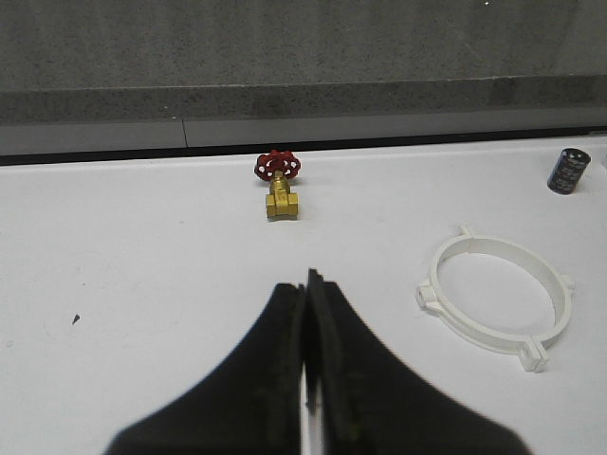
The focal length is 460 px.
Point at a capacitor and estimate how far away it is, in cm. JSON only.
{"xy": [574, 160], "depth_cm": 51.1}
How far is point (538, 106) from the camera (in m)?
0.601
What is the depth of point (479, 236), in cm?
46.8
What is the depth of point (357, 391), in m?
0.070
